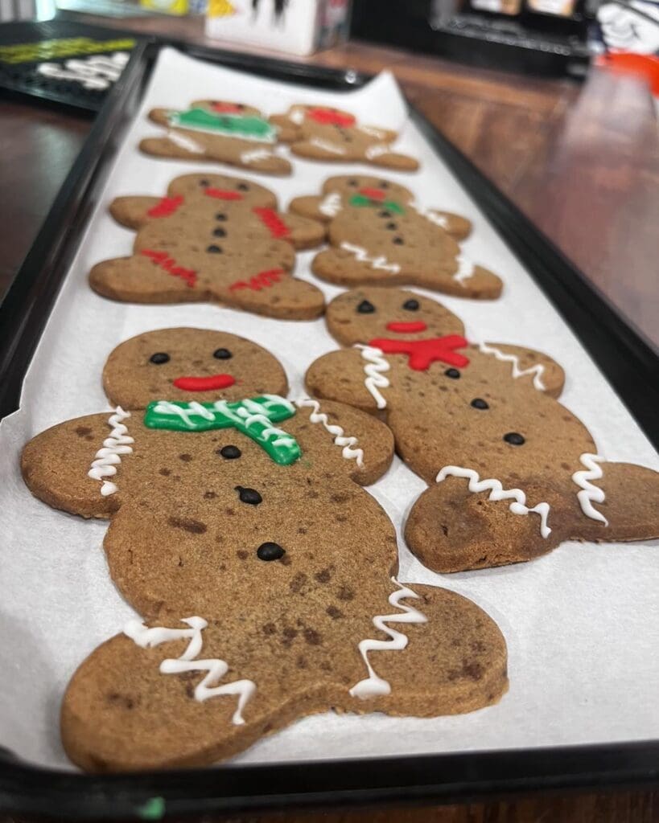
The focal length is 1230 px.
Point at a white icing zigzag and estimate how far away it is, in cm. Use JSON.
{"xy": [191, 663], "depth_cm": 23.6}
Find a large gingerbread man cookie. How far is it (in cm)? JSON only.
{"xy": [243, 562], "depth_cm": 26.0}
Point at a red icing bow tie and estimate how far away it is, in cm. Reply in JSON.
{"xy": [426, 350], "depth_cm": 34.6}
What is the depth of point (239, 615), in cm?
24.8
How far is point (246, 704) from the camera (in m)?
0.230
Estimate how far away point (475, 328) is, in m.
0.379
